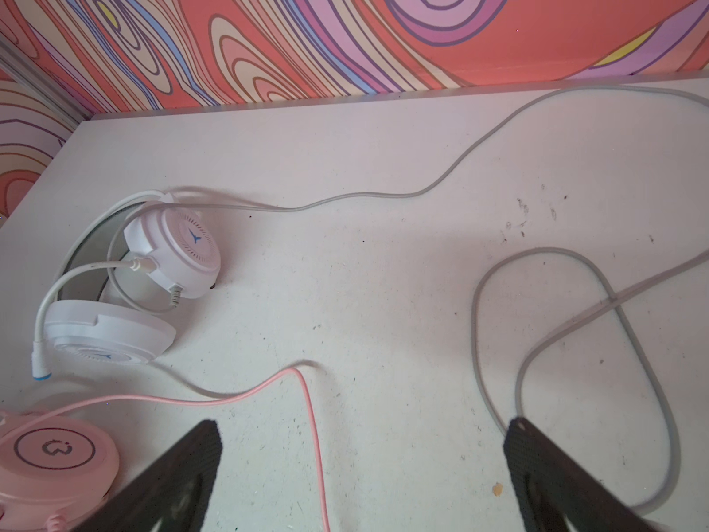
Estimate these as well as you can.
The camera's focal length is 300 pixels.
(1) Say whether the white headphones at (103, 331) is less than 540 mm from the pincer tips. Return a boolean.
Solution: true
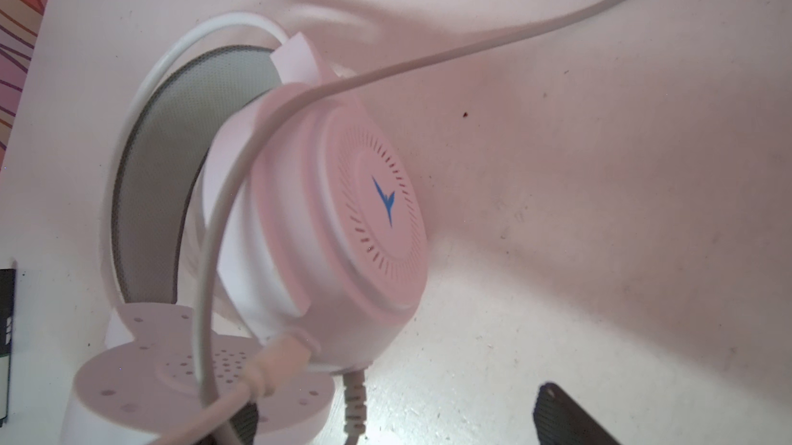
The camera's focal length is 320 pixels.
(2) Say whether the blue bird-shaped logo at (387, 199) is less than 28 mm from the pincer tips. Return a boolean.
Solution: false
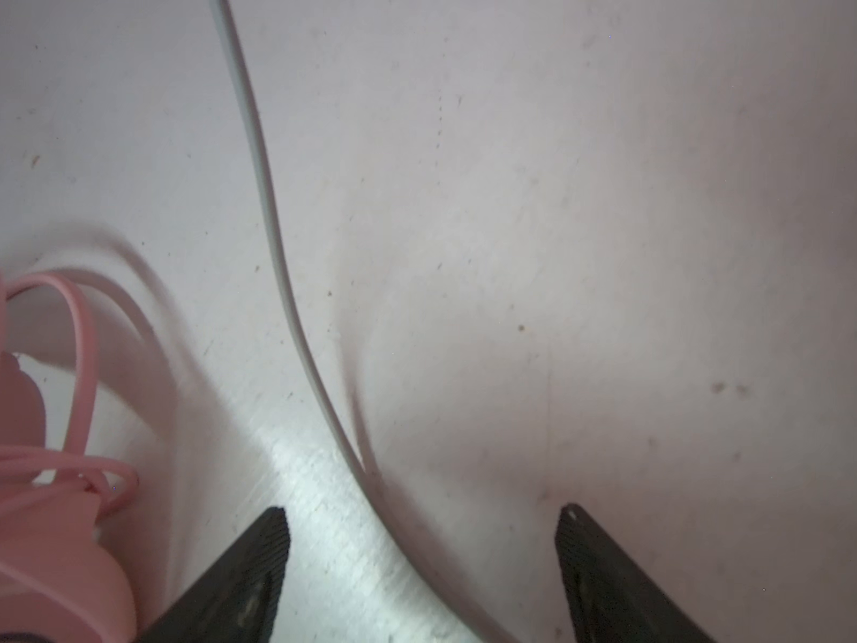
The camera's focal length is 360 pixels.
(3) Say whether the pink headphones at (23, 574) is less than 200 mm from the pincer tips. Return a boolean.
Solution: true
